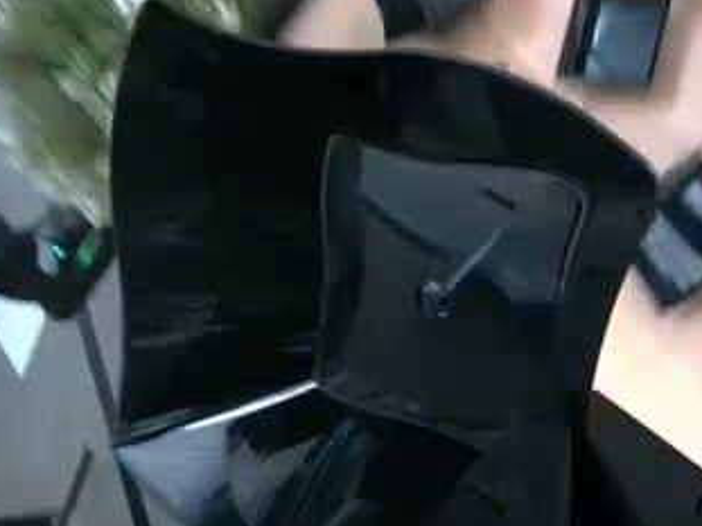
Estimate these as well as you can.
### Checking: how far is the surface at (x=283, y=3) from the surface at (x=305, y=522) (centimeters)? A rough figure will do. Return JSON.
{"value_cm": 55}

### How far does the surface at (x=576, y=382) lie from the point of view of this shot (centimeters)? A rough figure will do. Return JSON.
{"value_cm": 11}

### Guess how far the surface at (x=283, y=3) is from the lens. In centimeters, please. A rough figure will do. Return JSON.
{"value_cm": 62}

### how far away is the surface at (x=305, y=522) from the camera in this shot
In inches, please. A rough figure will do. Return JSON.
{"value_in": 5}

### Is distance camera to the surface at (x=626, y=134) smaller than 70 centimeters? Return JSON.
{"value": true}

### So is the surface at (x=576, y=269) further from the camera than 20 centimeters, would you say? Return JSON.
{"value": false}

